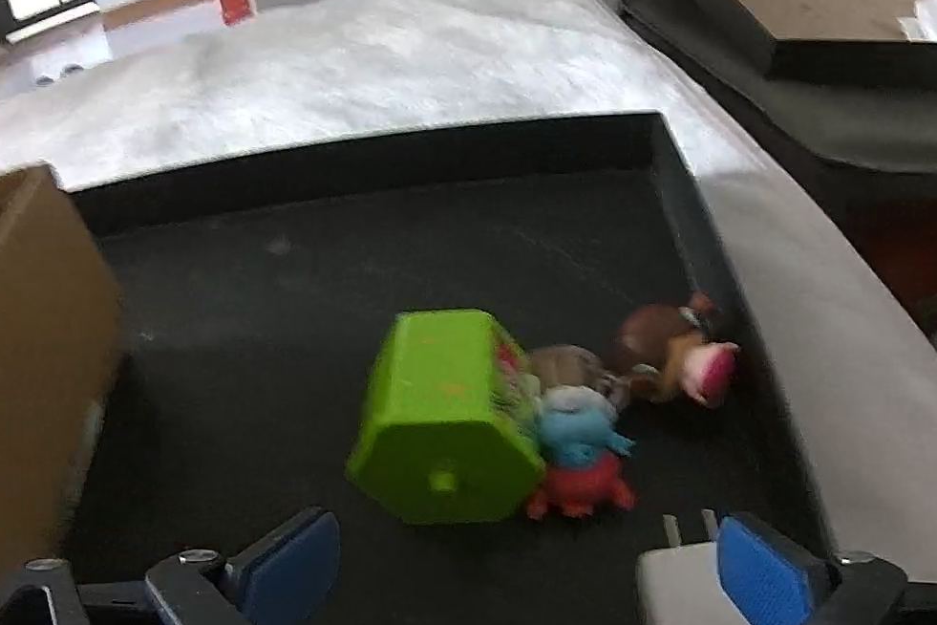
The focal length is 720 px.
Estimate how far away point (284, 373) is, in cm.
24.0
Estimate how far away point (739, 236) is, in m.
0.280
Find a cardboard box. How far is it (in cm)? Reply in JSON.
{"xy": [3, 245], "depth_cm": 16.6}
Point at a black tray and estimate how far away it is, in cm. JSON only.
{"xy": [263, 275], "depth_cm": 27.8}
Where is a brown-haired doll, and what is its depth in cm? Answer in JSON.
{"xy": [666, 353], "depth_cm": 21.3}
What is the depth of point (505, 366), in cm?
19.5
